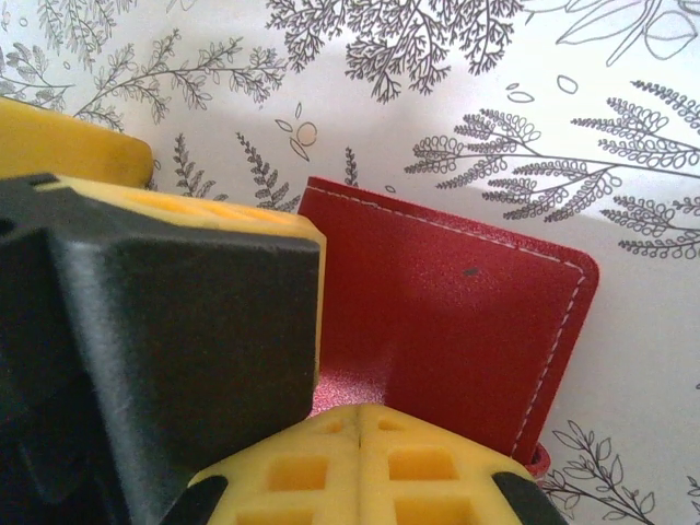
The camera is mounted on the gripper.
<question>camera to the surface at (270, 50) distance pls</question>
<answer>about 139 millimetres</answer>
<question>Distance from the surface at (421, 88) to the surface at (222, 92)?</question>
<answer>about 73 millimetres</answer>
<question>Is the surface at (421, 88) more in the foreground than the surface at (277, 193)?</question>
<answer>yes</answer>
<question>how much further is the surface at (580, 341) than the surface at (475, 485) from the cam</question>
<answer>about 37 millimetres</answer>
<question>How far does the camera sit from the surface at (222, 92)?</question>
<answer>about 148 millimetres</answer>
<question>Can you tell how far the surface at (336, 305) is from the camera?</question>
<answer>about 112 millimetres</answer>
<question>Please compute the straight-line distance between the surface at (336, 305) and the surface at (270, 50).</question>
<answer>about 88 millimetres</answer>
